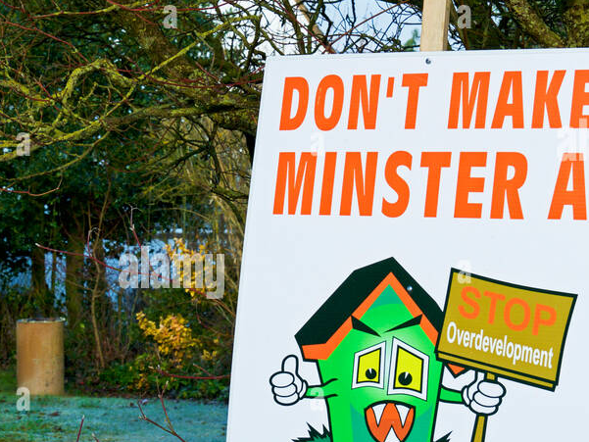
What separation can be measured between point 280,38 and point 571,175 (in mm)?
1909

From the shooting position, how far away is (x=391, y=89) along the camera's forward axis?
8.22 feet

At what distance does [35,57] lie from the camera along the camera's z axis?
9.65 m

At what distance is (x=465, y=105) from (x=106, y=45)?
3118 millimetres

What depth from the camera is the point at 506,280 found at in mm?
2338

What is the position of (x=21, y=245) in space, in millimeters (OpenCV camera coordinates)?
(-2853, 247, 12237)

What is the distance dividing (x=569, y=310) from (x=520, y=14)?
4.38 feet

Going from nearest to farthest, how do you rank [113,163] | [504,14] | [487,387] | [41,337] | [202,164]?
[487,387], [504,14], [202,164], [113,163], [41,337]

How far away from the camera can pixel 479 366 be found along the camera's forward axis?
2341 millimetres

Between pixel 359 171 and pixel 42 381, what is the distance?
9.67 metres

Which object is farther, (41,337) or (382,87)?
(41,337)

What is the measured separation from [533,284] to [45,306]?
1137cm

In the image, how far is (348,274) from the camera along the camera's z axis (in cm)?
245

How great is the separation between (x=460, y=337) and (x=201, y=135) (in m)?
7.32

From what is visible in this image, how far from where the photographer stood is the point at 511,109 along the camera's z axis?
2418 millimetres

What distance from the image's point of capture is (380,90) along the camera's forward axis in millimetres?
2515

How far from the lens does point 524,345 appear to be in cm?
231

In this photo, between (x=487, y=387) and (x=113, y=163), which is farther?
(x=113, y=163)

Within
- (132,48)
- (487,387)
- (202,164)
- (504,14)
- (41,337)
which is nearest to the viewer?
(487,387)

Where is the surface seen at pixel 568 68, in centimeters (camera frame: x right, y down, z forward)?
(53, -29, 240)

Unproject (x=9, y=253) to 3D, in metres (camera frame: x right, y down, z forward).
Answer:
(-3.25, 0.36, 13.33)

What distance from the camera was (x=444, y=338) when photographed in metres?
2.36
